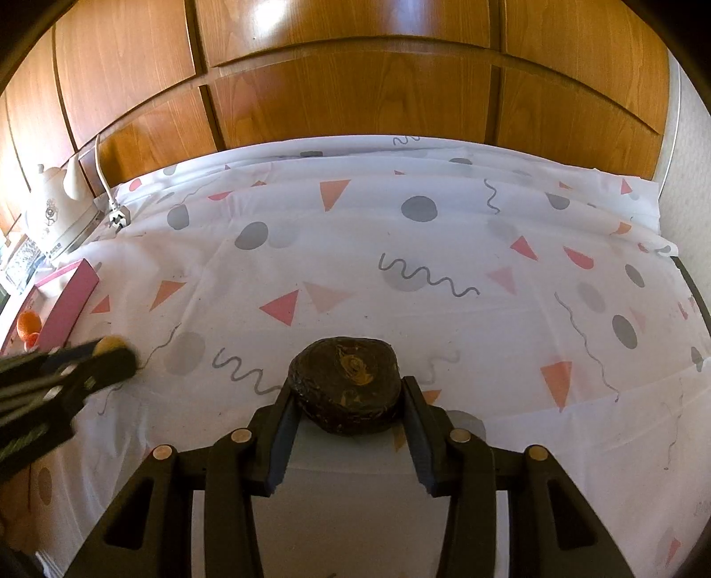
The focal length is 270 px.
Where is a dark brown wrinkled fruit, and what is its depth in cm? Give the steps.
Pixel: (344, 382)
Edge pixels: (286, 382), (400, 389)
Span in the image = sqrt((400 - 286)^2 + (389 - 382)^2) = 114 px
Real span ≈ 4.5 cm
Distance = focal length * real span / span in the image = 270 * 4.5 / 114 = 10.7 cm
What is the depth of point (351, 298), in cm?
16.2
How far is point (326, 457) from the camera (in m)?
0.10
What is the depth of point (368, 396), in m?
0.10
